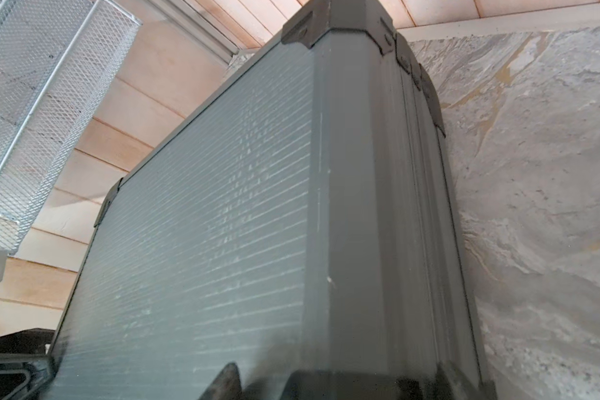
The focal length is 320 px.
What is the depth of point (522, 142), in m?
0.17
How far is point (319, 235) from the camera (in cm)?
8.5
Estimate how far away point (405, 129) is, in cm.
12.4
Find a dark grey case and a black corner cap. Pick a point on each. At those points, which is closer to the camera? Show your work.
Dark grey case: pixel (275, 248), depth ≈ 10.0 cm
Black corner cap: pixel (339, 9), depth ≈ 13.3 cm
Comparison: 10.0 < 13.3
Closer to the camera: dark grey case
